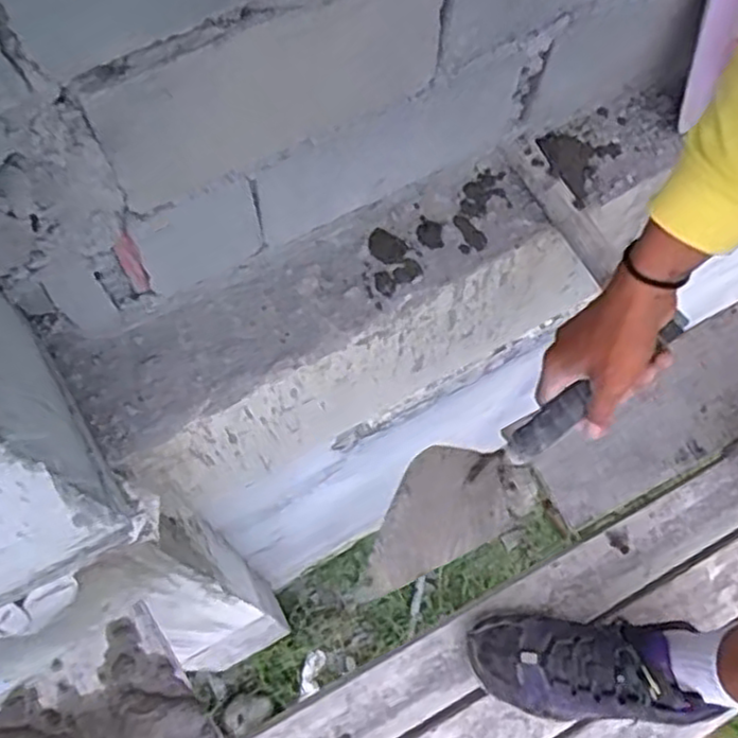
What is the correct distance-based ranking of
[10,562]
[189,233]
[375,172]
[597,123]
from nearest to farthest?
[10,562] → [189,233] → [375,172] → [597,123]

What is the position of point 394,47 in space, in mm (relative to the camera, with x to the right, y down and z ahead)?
(27, -337, 787)

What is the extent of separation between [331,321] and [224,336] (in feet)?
0.466

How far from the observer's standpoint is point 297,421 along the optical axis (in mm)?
1151

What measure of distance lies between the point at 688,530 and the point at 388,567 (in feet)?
1.368

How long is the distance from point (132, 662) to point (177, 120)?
1.815 feet

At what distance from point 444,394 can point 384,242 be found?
108.3 centimetres

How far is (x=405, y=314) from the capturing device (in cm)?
104.2

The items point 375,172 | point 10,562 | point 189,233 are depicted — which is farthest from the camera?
point 375,172

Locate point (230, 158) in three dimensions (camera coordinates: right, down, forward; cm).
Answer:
(-14.8, -22.5, 80.2)

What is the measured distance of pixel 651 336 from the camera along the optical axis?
1.776 feet

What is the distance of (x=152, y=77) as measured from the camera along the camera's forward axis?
66.4 cm

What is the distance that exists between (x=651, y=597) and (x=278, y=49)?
0.704 meters

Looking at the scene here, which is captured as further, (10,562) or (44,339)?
(44,339)

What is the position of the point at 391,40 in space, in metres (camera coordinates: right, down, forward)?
(0.024, -0.339, 0.775)

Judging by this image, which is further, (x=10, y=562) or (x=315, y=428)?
(x=315, y=428)

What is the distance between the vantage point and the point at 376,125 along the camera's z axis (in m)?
0.879

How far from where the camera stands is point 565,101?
1.046 metres

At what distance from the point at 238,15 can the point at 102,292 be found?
1.260 ft

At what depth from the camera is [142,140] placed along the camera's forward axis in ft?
2.349

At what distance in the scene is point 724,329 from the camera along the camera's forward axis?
947 mm

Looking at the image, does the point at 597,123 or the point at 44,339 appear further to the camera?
the point at 597,123

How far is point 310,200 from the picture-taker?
939mm
